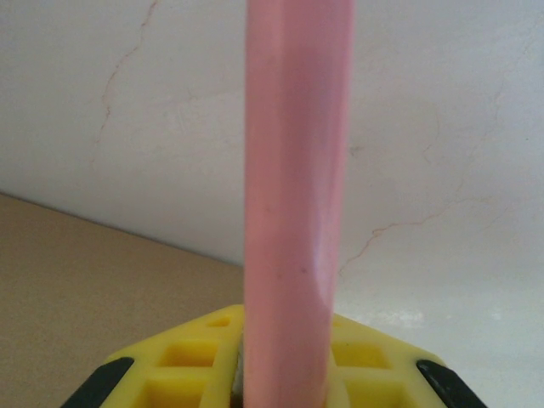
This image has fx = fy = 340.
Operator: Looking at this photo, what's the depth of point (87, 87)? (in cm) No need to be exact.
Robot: It's 19 centimetres away.
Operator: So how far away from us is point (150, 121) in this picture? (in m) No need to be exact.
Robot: Somewhere near 0.19 metres.
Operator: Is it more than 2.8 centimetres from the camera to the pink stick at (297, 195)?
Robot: yep
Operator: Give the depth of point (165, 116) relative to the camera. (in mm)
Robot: It's about 184 millimetres away.
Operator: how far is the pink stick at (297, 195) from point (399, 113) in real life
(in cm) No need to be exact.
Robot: They're about 13 centimetres apart.
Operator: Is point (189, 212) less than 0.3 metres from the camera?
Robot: yep
